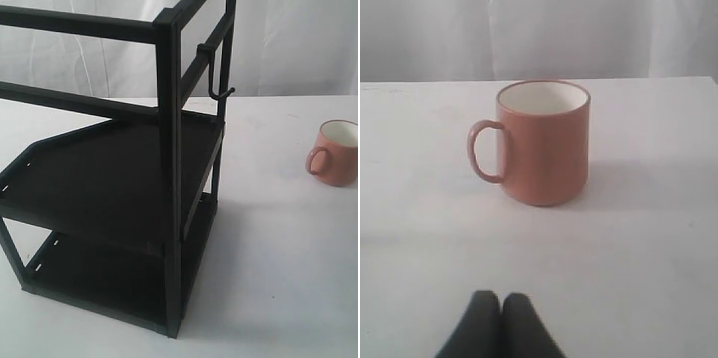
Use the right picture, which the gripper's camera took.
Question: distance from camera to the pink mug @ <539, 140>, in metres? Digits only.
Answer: 0.414

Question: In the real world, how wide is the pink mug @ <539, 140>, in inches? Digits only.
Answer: 4.2

